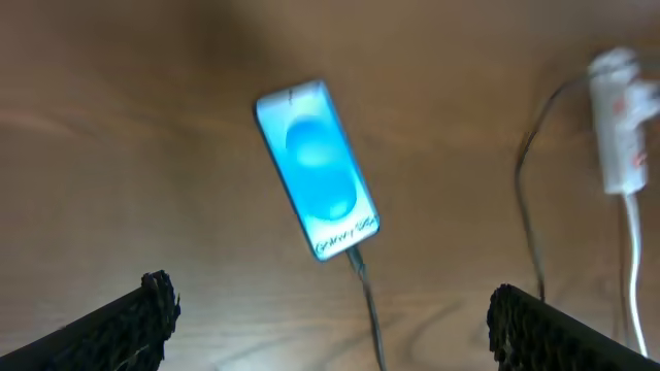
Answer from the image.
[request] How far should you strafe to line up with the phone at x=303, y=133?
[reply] Left by 2.7 cm.
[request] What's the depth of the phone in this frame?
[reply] Approx. 31.5 cm.
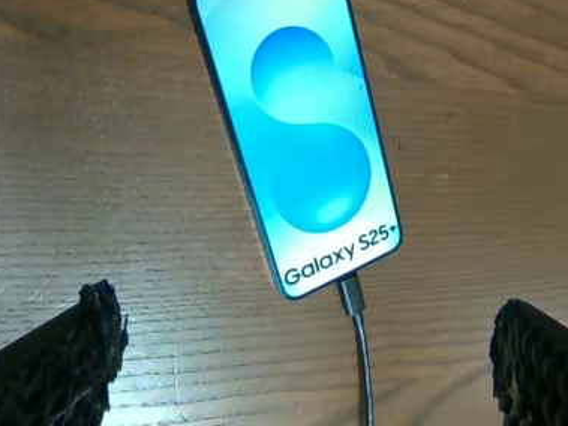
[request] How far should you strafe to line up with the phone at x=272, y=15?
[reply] Left by 1.6 cm.
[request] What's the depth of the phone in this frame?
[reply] Approx. 21.8 cm.
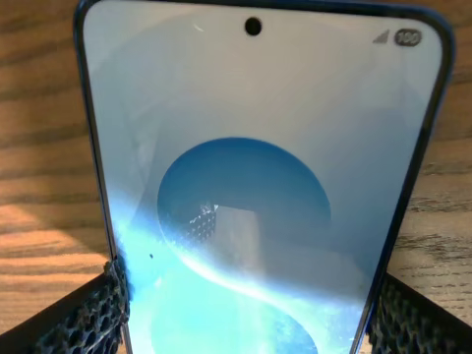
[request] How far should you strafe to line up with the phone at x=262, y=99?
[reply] Right by 0.4 cm.
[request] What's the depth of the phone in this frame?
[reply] Approx. 6.8 cm.
